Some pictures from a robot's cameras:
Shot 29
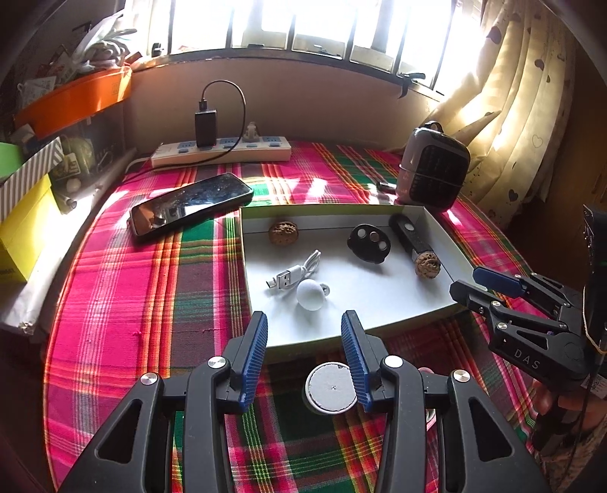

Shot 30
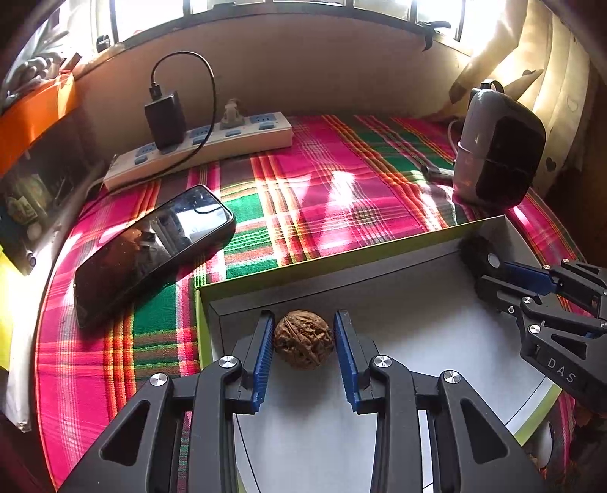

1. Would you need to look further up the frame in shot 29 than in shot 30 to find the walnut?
yes
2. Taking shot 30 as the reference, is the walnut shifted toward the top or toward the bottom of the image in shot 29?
toward the top
